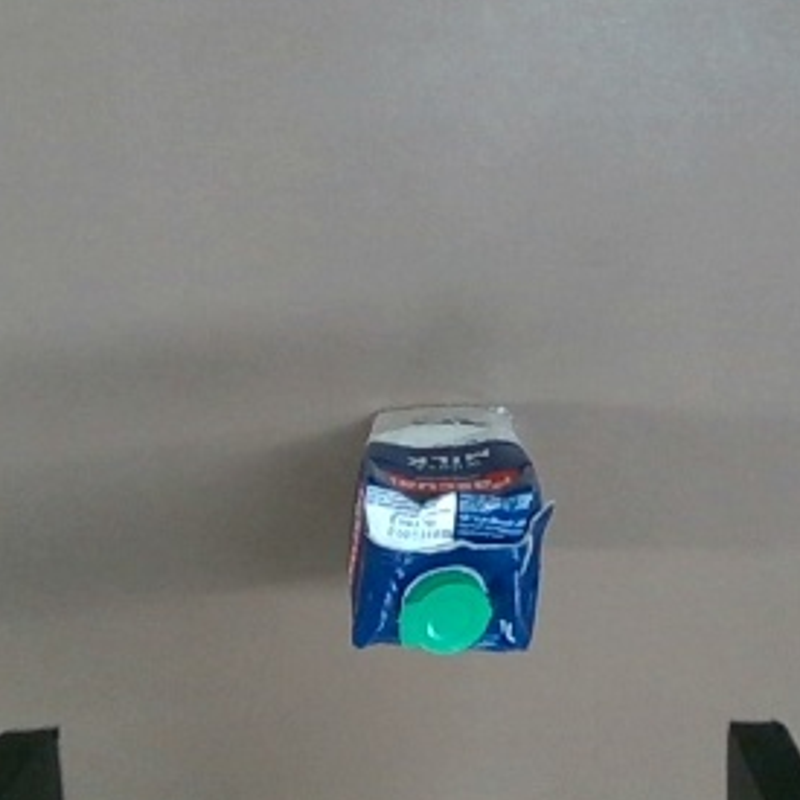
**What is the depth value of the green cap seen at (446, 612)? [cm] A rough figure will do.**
42cm.

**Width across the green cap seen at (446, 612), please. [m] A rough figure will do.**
0.03m.

